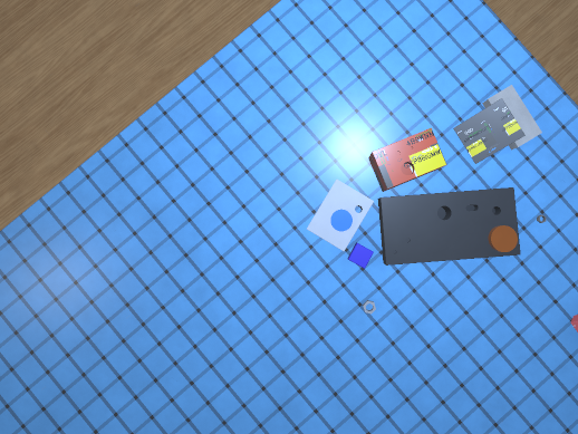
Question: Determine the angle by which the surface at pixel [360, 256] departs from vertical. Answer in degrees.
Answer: 90

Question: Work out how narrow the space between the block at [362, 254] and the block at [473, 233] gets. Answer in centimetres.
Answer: 1.7

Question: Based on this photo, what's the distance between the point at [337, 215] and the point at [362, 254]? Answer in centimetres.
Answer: 7.6

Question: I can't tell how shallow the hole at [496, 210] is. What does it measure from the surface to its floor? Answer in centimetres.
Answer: 2.5

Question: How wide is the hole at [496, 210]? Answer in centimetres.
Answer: 1.4

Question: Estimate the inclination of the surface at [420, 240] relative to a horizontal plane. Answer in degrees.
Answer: 0

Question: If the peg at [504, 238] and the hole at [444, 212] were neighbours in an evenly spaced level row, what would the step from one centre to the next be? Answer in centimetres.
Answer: 10.0

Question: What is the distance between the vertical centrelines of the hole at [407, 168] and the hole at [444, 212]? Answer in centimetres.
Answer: 9.3

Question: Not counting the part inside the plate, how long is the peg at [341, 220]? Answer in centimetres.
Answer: 0.9

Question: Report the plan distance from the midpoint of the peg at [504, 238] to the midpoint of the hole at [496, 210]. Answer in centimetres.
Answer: 4.5

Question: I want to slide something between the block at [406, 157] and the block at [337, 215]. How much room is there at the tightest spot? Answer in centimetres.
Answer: 2.5

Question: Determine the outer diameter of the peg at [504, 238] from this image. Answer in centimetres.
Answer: 4.2

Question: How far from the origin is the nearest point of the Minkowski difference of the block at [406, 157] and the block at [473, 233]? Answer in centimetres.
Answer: 1.1

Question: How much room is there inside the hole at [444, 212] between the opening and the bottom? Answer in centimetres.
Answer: 3.8

